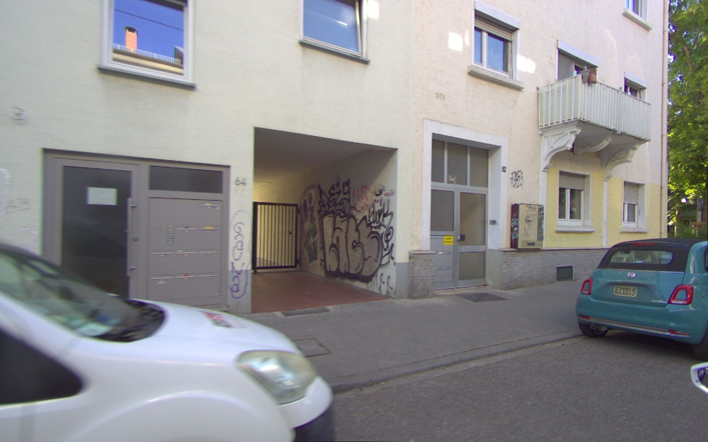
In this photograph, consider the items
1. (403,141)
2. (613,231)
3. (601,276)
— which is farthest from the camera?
(613,231)

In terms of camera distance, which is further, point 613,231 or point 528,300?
point 613,231

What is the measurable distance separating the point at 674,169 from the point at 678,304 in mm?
17785

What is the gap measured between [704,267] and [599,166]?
23.5 ft

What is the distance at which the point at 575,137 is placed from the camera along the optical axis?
10.1 metres

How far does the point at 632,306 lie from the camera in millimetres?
4815

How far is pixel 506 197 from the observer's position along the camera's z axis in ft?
28.7

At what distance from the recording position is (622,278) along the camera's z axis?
504cm

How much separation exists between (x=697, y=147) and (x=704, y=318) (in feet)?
47.7

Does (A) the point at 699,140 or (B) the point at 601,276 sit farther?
(A) the point at 699,140

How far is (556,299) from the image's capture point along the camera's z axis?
7.64m

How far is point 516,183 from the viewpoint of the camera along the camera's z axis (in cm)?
898

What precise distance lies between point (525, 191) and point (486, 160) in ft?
4.34

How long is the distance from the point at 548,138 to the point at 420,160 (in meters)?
4.12

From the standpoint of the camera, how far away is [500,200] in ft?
28.3

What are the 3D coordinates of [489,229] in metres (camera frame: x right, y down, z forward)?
(3.19, 0.14, 8.76)

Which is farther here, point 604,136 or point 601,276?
point 604,136

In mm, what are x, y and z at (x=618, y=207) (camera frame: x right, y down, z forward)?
(8323, -501, 11562)

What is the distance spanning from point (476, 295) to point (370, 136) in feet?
15.5

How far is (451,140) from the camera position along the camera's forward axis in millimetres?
8222

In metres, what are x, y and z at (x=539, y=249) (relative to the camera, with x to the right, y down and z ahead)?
(4.66, 0.64, 9.25)

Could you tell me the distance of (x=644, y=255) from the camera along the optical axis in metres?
5.09

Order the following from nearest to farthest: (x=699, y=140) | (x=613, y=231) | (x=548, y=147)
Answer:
1. (x=548, y=147)
2. (x=613, y=231)
3. (x=699, y=140)
